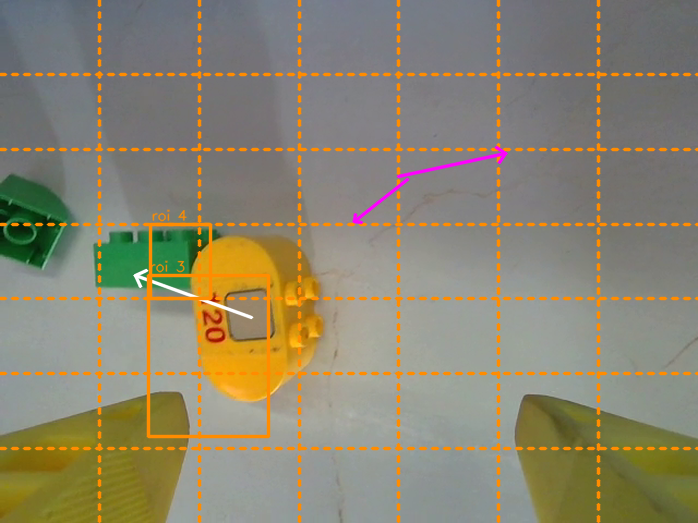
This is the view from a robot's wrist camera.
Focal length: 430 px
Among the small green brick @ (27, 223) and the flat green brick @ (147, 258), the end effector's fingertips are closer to the flat green brick.
